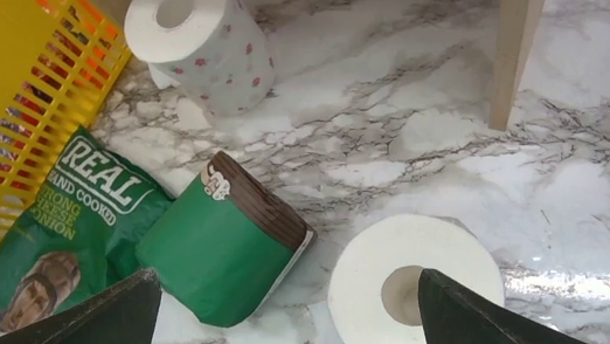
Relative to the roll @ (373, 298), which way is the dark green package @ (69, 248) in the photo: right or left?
left
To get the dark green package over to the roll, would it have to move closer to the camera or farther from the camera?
closer
